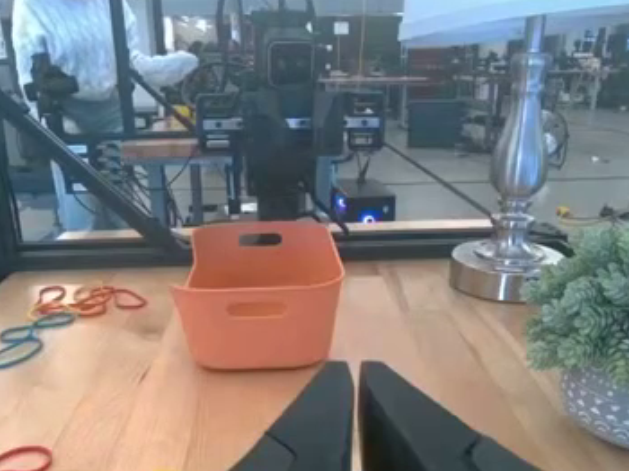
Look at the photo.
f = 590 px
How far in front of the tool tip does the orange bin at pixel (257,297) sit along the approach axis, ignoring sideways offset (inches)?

13.0 inches

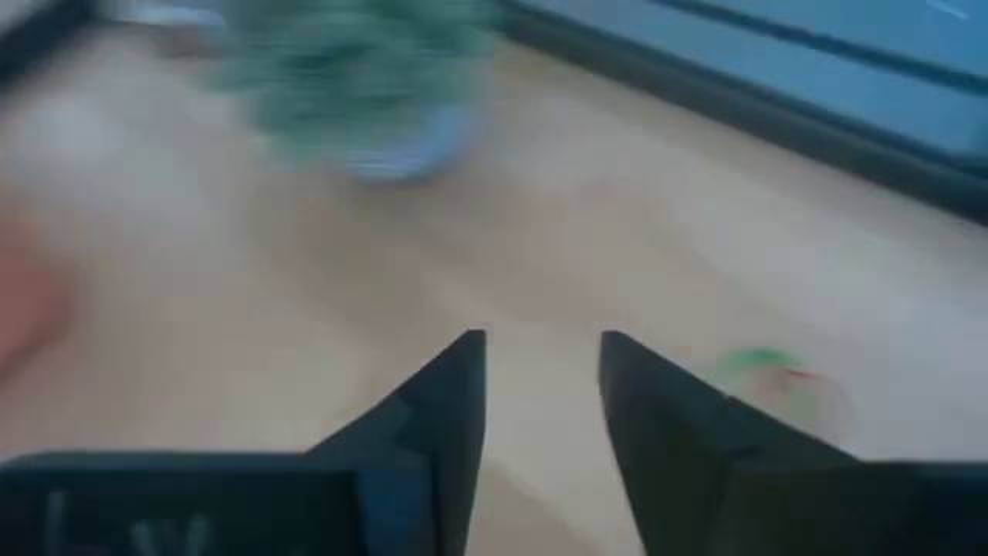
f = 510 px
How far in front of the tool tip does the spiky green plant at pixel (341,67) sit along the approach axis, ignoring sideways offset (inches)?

6.0 inches

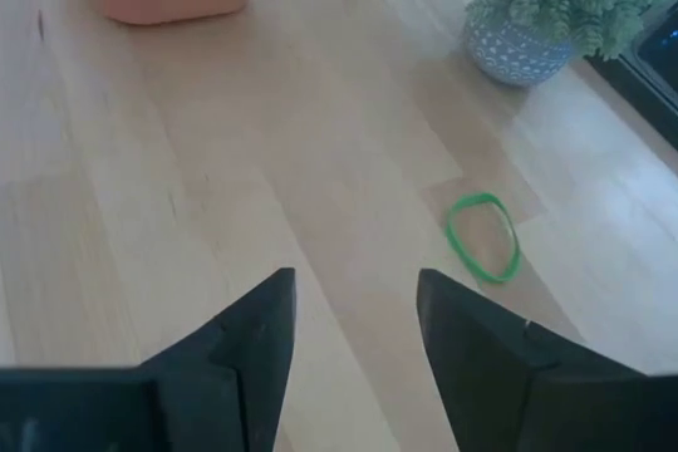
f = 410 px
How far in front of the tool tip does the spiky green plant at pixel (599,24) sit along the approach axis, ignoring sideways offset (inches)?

8.5 inches

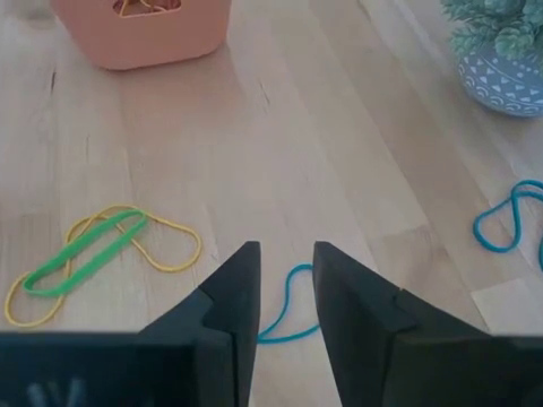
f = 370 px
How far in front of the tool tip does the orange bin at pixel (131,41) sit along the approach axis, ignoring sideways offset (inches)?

8.1 inches

